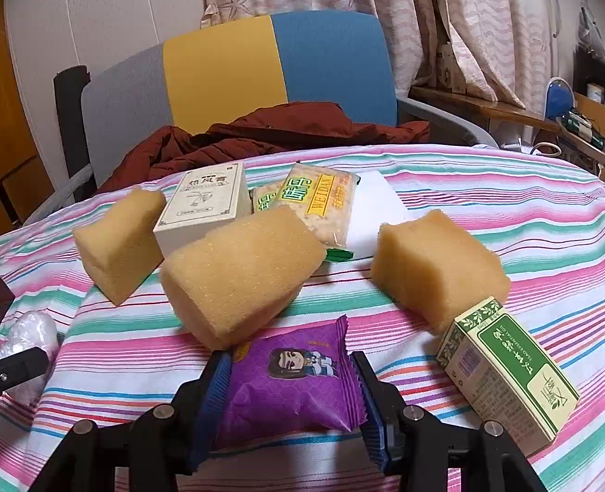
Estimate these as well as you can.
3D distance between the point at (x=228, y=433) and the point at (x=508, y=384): 4.3in
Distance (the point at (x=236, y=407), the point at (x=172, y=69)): 39.4in
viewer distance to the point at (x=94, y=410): 4.1in
